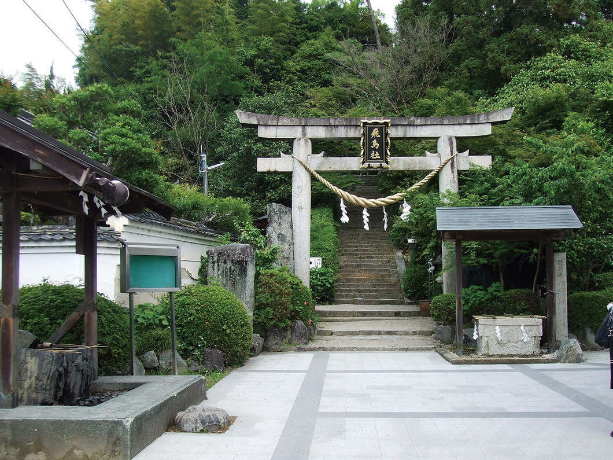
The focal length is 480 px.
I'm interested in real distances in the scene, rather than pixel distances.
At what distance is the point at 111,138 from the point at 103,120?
2703 mm

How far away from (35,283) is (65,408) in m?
5.61

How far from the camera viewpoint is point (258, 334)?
35.6 feet

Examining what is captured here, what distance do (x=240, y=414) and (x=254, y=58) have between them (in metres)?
26.7

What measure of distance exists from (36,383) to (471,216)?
780 centimetres

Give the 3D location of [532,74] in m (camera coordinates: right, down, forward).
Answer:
(9.18, -6.30, 19.44)

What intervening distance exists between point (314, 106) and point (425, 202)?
14.7m

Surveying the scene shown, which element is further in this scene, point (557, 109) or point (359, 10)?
point (359, 10)

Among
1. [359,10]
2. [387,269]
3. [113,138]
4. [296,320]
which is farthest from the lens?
[359,10]

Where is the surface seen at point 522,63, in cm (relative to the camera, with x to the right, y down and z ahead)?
(978, -754, 2166)

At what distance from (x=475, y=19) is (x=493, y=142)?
472 inches

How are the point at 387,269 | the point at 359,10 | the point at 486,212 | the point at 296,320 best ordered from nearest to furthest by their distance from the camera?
the point at 486,212
the point at 296,320
the point at 387,269
the point at 359,10

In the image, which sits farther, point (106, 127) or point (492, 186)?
point (106, 127)

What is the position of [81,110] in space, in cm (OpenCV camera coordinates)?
(-805, -426, 1709)

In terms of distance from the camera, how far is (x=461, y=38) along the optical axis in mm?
25094

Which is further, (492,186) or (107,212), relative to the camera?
(492,186)

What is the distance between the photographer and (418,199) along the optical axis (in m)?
12.4

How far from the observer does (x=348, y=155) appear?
80.2ft

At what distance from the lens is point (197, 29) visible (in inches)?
1194

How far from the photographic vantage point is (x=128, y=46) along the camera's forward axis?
93.8 feet

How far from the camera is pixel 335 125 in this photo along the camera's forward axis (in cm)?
1322

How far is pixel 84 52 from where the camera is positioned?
1204 inches

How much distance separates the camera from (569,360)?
355 inches
